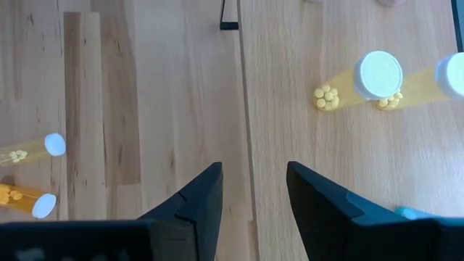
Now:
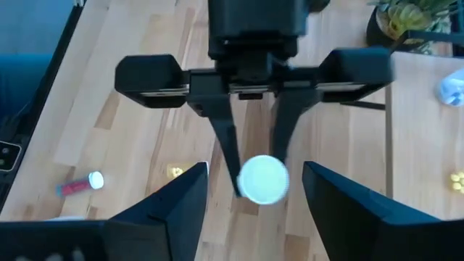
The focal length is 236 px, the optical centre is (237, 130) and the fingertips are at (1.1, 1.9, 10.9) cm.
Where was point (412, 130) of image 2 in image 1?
[268, 41]
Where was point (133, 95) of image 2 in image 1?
out of view
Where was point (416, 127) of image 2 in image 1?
[273, 36]
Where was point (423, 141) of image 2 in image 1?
[282, 53]
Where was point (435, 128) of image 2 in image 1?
[296, 34]
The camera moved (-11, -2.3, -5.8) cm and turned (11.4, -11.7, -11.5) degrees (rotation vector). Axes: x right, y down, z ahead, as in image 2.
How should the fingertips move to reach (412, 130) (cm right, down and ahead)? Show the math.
In image 1: (268, 41)
Lens distortion: small
With the camera's turn undone = (268, 41) rotated by (-11.4, 11.7, 11.5) degrees = (329, 101)
Shift in x = 329 - 412 = -83 px
Pixels from centre = 329 - 237 = 92 px
Depth = (focal length × move right - pixels from centre × move ahead) / shift = (236 × (-11) - 92 × (-5.8)) / (-83) = (-2596 - (-533.6)) / (-83) = -2062.4 / (-83) = 24.8 cm
Right of the camera ≈ 18.6 cm
Down from the camera ≈ 0.0 cm
Offset = (right, down, depth) - fingertips = (18.6, 0.0, 24.8) - (1.1, 1.9, 10.9) = (17.5, -1.9, 13.9) cm
Between the fingers? no
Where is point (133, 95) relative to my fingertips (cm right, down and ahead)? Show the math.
In image 1: out of view, so can't triangulate
Depth ≈ 15.6 cm
Right of the camera = (x - centre x) × depth / focal length = (133 - 237) × 15.6 / 236 = -6.9 cm
Down from the camera = (y - centre y) × depth / focal length = (95 - 130) × 15.6 / 236 = -2.3 cm
Offset = (right, down, depth) - fingertips = (-6.9, -2.3, 15.6) - (1.1, 1.9, 10.9) = (-8.0, -4.2, 4.7) cm
Between the fingers? no
